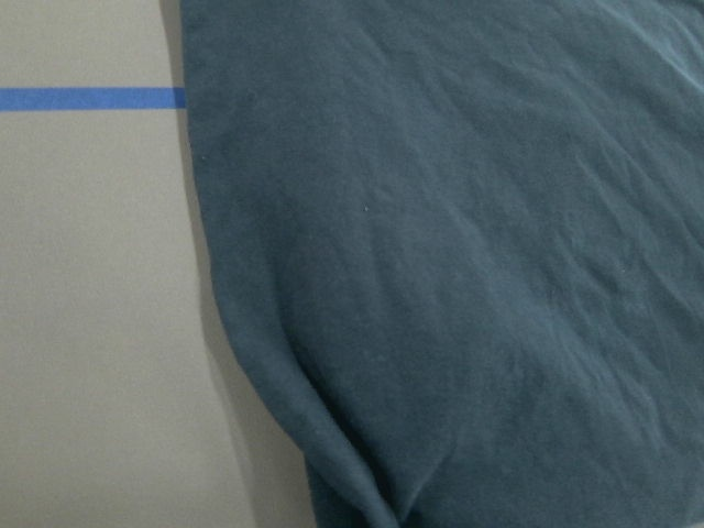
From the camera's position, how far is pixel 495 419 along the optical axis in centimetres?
18.8

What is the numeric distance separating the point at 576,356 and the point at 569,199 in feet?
0.240

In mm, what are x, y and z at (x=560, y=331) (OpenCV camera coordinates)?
(85, 26, 209)

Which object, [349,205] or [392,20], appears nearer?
[349,205]

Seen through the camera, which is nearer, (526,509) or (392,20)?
(526,509)

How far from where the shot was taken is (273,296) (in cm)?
18.4

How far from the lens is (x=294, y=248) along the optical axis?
0.187 m

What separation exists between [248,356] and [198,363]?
0.016 meters

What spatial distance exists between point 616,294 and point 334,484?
5.83 inches

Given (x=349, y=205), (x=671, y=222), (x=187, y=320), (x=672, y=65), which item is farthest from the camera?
(x=672, y=65)

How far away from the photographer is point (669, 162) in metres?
0.261

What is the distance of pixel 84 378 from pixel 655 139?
0.922ft

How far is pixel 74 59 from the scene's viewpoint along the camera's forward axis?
19.5 centimetres

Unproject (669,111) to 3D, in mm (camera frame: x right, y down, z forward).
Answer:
(170, -84, 274)

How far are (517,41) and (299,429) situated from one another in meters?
0.215

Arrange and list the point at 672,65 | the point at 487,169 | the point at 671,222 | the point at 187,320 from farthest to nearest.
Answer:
the point at 672,65
the point at 671,222
the point at 487,169
the point at 187,320

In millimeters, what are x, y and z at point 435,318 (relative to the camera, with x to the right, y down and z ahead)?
(31, 19, 190)

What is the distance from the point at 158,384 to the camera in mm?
165

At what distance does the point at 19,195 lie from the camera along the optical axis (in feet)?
0.565

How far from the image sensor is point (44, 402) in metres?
0.154

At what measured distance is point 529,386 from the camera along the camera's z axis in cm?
19.4

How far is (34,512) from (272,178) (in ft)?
0.424

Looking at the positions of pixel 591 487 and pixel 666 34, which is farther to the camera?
pixel 666 34
